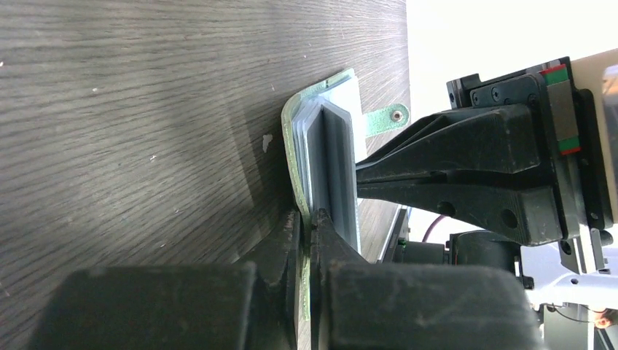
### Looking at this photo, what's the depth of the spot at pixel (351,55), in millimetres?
269 millimetres from the camera.

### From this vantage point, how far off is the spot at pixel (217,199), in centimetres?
11.9 centimetres or so.

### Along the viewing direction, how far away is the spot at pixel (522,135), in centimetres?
Approximately 10.5 centimetres.

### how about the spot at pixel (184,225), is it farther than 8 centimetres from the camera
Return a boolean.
True

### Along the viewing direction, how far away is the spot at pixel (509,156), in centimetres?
Somewhere near 10.7 centimetres.

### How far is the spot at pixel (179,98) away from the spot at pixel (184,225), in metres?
Estimated: 0.042 metres.

